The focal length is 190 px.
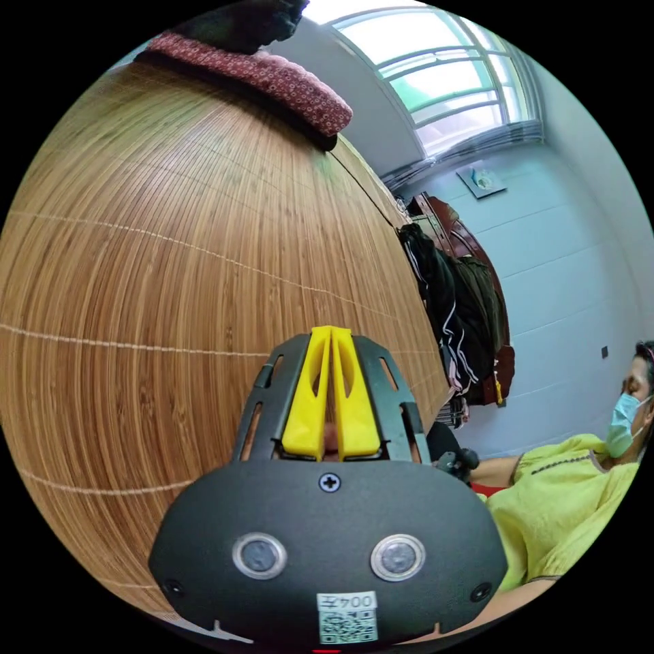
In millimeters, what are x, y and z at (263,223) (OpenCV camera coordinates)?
(-67, -114, 175)

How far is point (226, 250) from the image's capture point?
134mm

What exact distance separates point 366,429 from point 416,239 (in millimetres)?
1027

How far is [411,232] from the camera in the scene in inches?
33.72

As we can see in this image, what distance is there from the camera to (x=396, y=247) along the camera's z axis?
0.68 meters

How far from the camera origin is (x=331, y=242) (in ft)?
0.90

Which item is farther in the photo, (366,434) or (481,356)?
(481,356)

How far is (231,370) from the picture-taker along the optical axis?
0.12m

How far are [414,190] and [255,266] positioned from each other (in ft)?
9.53

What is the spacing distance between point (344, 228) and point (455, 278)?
2.751 feet

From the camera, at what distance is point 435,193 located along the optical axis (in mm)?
1867

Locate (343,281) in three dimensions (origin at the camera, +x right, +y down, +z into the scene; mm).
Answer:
(21, -74, 269)

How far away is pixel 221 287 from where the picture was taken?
0.410 feet

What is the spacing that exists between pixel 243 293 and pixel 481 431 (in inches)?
85.53

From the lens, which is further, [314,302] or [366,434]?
[314,302]

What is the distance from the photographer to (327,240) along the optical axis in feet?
0.88

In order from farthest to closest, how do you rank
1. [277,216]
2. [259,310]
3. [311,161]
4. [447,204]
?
[447,204] > [311,161] > [277,216] > [259,310]
